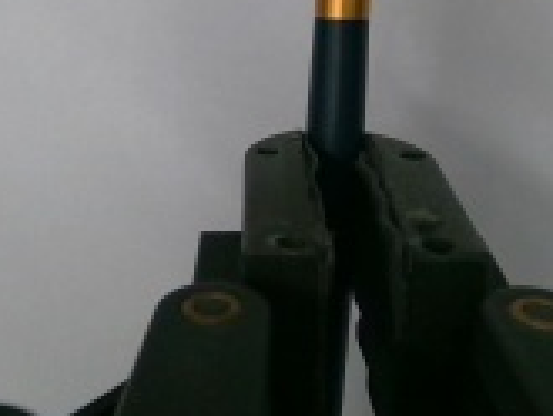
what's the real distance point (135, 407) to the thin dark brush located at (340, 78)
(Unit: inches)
1.8 inches.
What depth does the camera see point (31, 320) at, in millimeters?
143 millimeters.
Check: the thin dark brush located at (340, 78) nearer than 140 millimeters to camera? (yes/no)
Yes.
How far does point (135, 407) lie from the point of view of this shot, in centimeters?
5.6 centimeters.
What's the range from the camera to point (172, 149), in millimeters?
142 millimeters.
